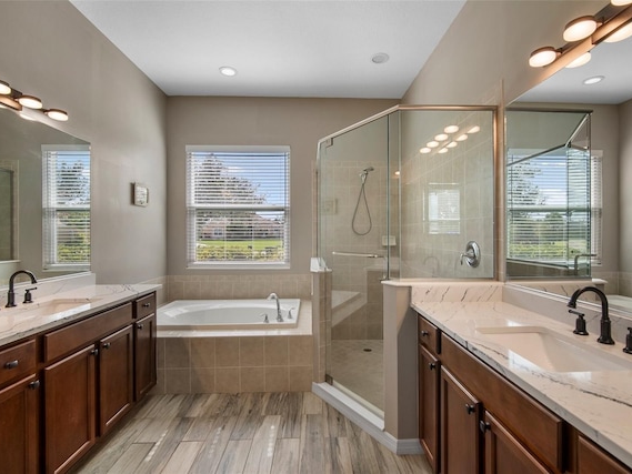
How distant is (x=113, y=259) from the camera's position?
8.84 feet

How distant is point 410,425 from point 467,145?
178cm

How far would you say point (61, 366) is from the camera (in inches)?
59.4

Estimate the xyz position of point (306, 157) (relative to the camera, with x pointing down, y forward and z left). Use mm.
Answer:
(-922, 3644, 111)

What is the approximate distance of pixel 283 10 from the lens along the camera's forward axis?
2221 mm

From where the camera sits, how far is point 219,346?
98.6 inches

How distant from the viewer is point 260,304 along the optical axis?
342cm

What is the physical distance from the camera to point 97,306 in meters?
1.75

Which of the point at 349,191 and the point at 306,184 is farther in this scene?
the point at 306,184

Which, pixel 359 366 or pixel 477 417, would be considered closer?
pixel 477 417

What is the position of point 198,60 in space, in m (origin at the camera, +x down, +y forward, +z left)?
(-1.59, 2.87, 1.06)

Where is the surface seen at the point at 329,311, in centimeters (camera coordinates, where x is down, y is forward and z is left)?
(60, 255, -11)

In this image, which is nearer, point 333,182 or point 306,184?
point 333,182

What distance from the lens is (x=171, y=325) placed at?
2.66 metres

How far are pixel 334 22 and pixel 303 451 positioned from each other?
2879 mm

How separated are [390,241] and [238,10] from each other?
6.37 feet

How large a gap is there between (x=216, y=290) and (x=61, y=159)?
193cm

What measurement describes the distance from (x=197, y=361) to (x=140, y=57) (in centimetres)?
268

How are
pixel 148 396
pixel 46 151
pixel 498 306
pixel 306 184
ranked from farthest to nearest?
pixel 306 184
pixel 148 396
pixel 46 151
pixel 498 306

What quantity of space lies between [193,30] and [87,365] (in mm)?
2403

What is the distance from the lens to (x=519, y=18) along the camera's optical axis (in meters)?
1.63

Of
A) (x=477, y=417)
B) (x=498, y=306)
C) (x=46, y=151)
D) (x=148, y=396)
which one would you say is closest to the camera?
(x=477, y=417)

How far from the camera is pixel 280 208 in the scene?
3.70m
